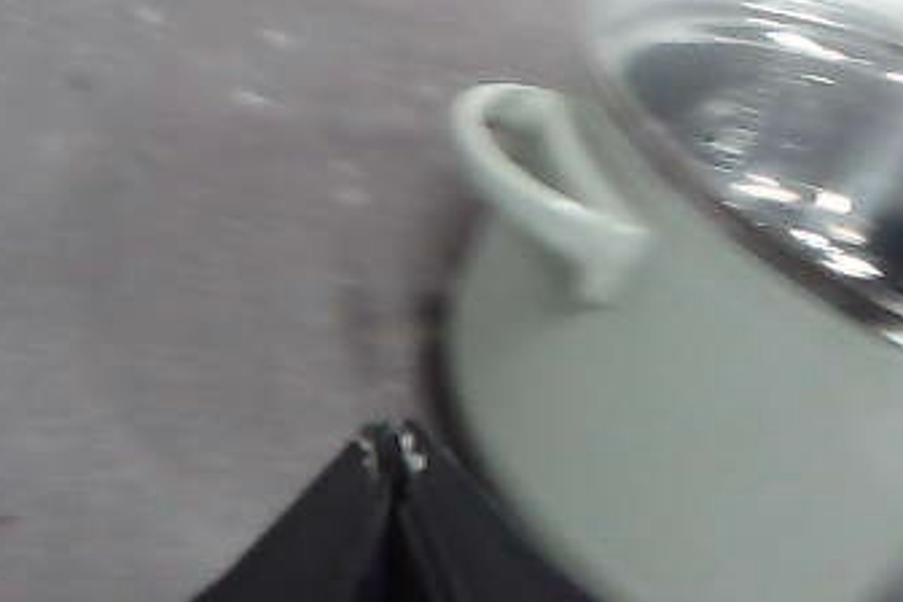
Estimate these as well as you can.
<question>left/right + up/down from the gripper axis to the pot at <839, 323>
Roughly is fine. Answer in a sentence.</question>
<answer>Move the gripper 10 centimetres right and 5 centimetres down.</answer>
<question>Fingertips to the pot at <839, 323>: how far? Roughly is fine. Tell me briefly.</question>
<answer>About 18 centimetres from the pot at <839, 323>.</answer>
